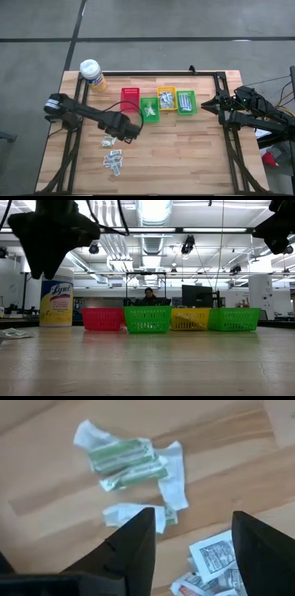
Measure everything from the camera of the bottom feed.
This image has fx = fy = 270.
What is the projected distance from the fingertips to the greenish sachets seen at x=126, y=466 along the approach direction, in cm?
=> ~10.5 centimeters
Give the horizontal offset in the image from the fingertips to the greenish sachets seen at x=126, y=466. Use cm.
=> left by 4.7 centimeters
